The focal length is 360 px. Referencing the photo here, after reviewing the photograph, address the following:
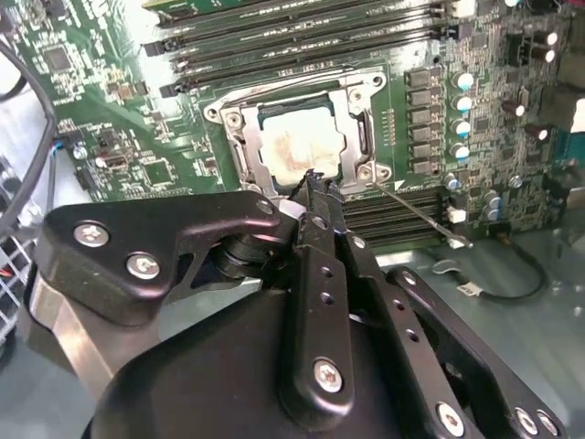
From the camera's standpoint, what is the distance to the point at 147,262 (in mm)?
71

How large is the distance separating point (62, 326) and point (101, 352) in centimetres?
1.3

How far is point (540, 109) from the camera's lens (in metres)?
0.202

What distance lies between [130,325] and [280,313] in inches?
1.20

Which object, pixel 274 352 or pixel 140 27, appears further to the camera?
pixel 140 27

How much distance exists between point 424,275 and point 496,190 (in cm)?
7.1

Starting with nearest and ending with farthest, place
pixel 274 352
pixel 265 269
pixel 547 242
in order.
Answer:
pixel 274 352
pixel 265 269
pixel 547 242

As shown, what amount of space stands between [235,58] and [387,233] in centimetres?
14.5

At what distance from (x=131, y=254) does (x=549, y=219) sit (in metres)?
0.267

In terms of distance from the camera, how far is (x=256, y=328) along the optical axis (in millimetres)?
73

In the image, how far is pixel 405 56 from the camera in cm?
19.0

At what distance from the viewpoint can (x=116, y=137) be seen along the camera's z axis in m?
0.216

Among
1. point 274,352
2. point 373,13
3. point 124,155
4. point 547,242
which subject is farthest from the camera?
point 547,242

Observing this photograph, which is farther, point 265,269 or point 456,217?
point 456,217

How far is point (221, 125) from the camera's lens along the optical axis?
0.211 metres

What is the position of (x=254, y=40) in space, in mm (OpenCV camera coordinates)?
(-19, -91, 186)

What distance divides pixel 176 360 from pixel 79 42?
7.78 inches

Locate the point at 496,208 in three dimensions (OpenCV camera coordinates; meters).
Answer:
(0.132, -0.006, 0.231)

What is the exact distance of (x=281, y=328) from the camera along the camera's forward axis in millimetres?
75

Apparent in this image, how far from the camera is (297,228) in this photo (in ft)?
0.390

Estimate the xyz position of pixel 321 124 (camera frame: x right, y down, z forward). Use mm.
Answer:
(17, -52, 202)

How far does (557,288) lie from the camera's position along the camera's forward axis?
202 mm

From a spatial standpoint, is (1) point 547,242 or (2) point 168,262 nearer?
(2) point 168,262
